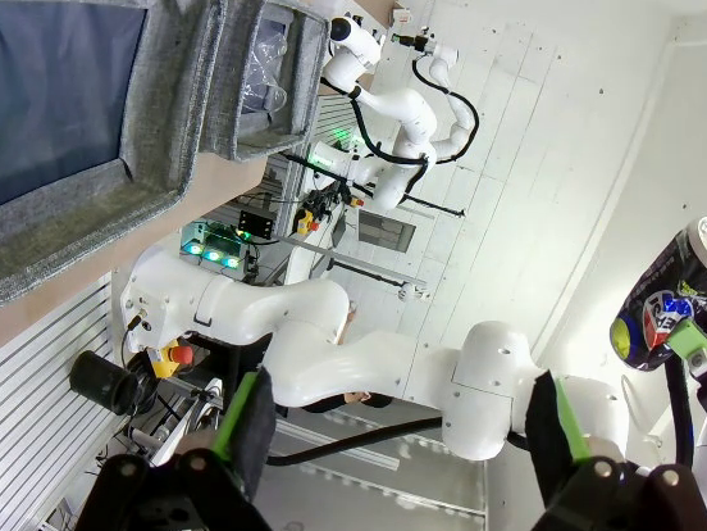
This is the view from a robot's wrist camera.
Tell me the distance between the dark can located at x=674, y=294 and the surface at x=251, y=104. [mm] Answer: 654 millimeters
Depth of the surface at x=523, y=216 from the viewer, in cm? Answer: 351.1 centimeters
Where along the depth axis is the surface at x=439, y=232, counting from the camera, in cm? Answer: 372.6 centimeters
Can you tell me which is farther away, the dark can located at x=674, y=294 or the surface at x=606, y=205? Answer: the surface at x=606, y=205
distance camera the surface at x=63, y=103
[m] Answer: 0.322 meters
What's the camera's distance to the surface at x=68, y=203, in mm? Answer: 373 millimeters
